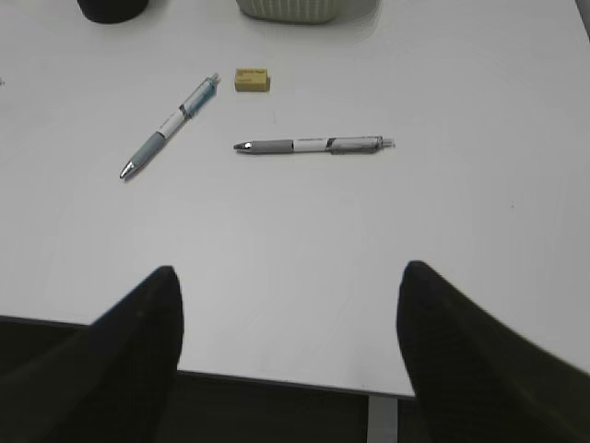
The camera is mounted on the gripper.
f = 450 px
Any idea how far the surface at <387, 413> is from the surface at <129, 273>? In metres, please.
0.784 metres

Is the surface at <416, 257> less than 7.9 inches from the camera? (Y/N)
N

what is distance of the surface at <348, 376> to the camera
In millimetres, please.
312 millimetres

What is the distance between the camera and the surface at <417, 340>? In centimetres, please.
10.7 centimetres

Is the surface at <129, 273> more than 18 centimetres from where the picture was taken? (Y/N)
Y

